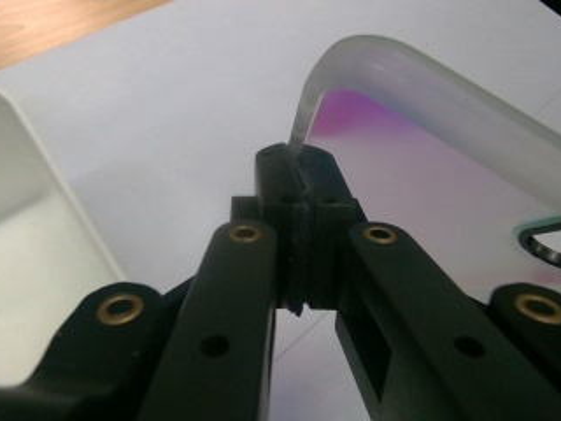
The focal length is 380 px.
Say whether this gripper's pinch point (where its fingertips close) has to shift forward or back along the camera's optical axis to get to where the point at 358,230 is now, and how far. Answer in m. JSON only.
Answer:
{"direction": "back", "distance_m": 0.024}

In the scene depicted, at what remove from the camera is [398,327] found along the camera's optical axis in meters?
0.061

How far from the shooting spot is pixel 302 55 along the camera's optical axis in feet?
1.171

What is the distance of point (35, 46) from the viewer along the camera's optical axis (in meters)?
0.325

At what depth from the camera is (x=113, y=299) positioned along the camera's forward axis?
6.5cm

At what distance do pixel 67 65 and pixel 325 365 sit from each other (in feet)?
0.985

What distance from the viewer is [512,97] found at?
0.389 metres

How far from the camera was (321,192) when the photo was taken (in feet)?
0.315

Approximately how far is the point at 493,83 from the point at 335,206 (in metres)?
0.387

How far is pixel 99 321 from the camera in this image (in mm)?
60

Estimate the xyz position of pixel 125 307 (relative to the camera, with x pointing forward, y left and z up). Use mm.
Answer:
(65, 27, -17)

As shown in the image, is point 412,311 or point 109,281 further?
point 109,281

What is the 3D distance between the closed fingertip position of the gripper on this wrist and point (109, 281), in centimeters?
17.1

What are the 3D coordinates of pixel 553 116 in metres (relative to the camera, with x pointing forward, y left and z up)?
(0.389, -0.272, 0.094)

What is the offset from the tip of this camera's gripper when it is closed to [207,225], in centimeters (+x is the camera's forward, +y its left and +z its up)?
(15.9, 5.2, -1.5)

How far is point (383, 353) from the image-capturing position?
0.072 m

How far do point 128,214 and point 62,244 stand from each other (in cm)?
4.5

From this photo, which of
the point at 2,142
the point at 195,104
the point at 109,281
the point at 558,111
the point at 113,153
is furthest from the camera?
the point at 558,111

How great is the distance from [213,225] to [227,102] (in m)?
0.112

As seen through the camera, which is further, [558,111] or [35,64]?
[558,111]

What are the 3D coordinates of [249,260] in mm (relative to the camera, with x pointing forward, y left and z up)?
(74, 6, -10)

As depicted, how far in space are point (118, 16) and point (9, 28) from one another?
0.309ft

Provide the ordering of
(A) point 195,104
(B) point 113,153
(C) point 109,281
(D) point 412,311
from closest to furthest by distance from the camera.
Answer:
(D) point 412,311 → (C) point 109,281 → (B) point 113,153 → (A) point 195,104

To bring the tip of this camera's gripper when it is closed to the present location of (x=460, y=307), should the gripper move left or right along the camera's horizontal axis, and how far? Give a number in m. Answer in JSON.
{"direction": "right", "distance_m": 0.029}

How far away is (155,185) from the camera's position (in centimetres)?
27.1

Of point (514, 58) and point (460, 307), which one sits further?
point (514, 58)

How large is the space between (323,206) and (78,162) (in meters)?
0.238
